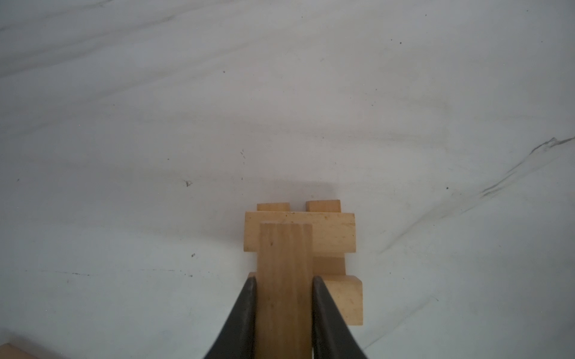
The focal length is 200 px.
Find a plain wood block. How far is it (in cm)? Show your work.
Location: (284, 274)
Edges: (256, 290), (311, 291)
Size in pixels = √((311 - 256)² + (291 - 290)²) = 55 px
Physical size ≈ 2.2 cm
Depth = focal length · physical size / size in pixels = 200 · 2.2 / 55 = 8.0 cm
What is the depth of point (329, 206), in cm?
15.1
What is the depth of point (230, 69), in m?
0.182
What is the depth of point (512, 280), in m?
0.165
